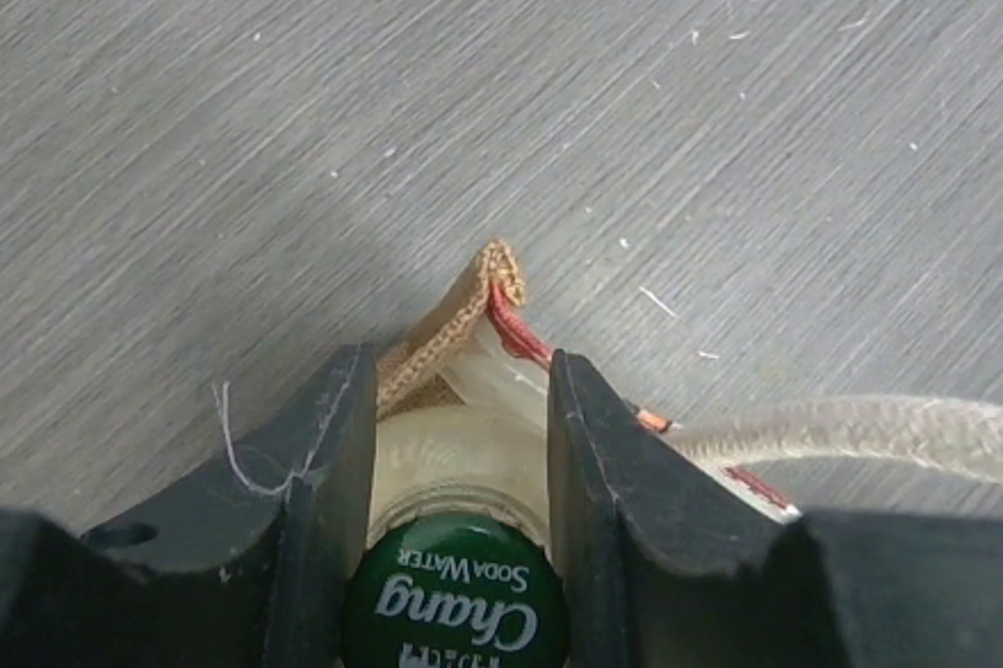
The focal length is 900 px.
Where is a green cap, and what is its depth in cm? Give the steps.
Position in the image: (454, 644)
Opposite edges: (345, 630), (566, 630)
Apparent span = 566 - 345 = 221 px
Real span ≈ 2.6 cm
Depth = focal length · real span / apparent span = 900 · 2.6 / 221 = 10.6 cm
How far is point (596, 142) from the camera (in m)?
0.33
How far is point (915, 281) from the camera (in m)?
0.34
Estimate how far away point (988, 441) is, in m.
0.12
